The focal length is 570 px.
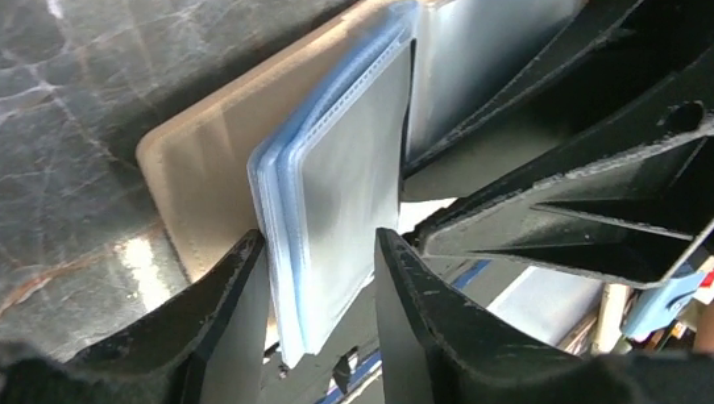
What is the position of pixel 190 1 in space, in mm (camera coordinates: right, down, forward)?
(-33, -39, 108)

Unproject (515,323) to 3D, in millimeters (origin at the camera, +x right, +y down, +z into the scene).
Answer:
(120, 92, 444)

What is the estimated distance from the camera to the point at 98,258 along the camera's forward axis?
0.125m

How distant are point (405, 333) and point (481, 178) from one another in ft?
0.400

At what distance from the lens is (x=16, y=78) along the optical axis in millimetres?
92

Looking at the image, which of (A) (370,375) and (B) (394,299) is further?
(A) (370,375)

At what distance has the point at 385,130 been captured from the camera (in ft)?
0.531

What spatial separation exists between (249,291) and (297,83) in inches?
2.20

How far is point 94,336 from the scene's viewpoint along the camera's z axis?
0.137 meters

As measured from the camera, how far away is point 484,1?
16.7cm

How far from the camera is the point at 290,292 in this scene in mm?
150

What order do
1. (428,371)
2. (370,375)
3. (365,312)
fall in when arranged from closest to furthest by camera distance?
(428,371)
(365,312)
(370,375)

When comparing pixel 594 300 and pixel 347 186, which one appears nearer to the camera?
pixel 347 186

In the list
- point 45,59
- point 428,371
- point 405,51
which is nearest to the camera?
point 428,371

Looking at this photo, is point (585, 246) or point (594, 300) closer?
point (585, 246)

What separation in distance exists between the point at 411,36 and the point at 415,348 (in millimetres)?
97

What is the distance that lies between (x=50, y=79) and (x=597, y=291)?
2.125 ft

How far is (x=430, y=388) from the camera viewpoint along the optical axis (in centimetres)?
6.3

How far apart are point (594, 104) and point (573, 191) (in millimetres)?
37

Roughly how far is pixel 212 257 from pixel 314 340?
0.046 m

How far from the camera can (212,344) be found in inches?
3.11

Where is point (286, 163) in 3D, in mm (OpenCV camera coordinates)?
(-15, -8, 121)

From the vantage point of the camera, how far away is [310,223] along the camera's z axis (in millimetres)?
140
